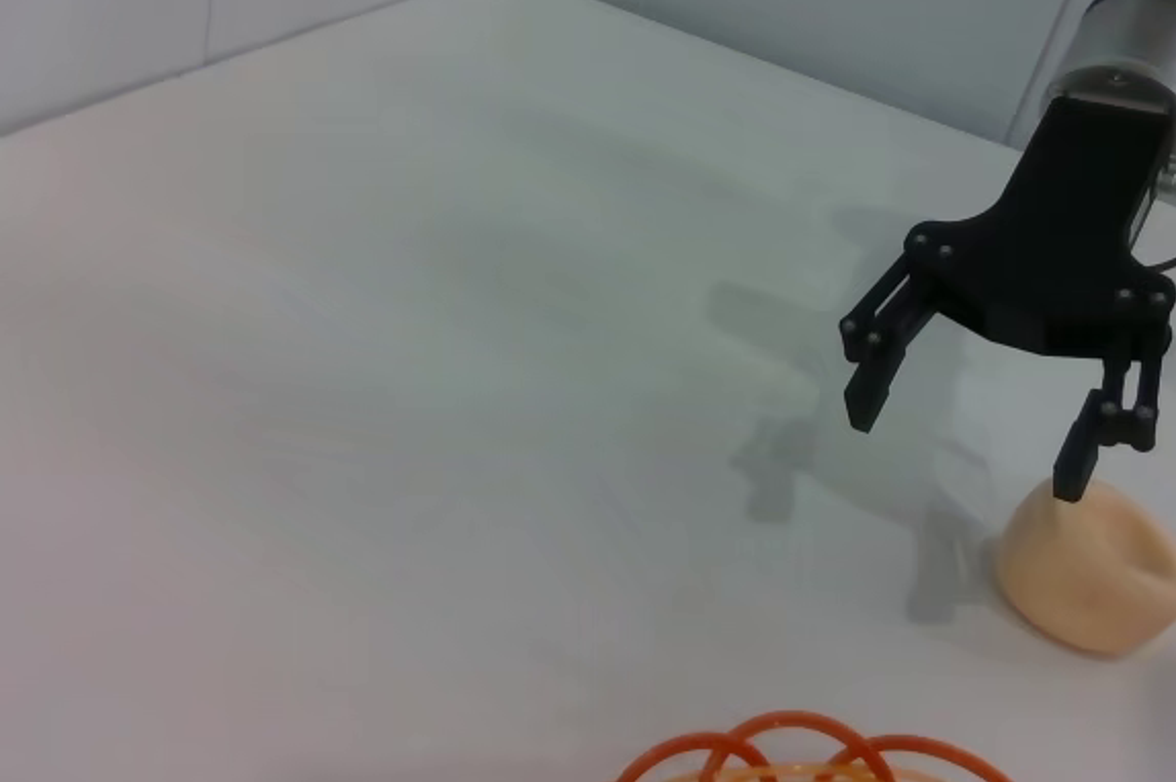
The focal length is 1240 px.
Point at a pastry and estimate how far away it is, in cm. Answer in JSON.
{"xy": [1097, 572], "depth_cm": 41.3}
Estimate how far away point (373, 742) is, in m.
0.323
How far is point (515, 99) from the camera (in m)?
0.729
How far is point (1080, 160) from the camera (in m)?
0.424
